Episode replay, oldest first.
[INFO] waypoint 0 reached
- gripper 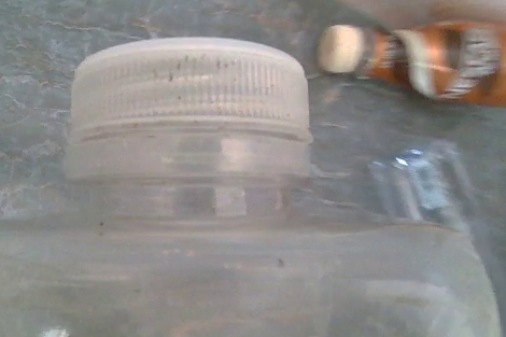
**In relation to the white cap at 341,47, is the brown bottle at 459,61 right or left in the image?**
right

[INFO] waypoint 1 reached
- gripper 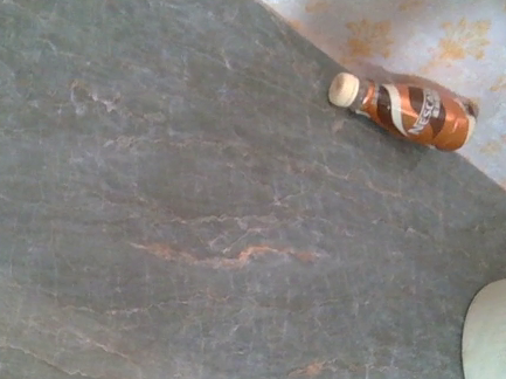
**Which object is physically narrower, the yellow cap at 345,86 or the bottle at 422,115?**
yellow cap

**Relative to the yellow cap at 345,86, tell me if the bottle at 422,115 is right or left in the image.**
right

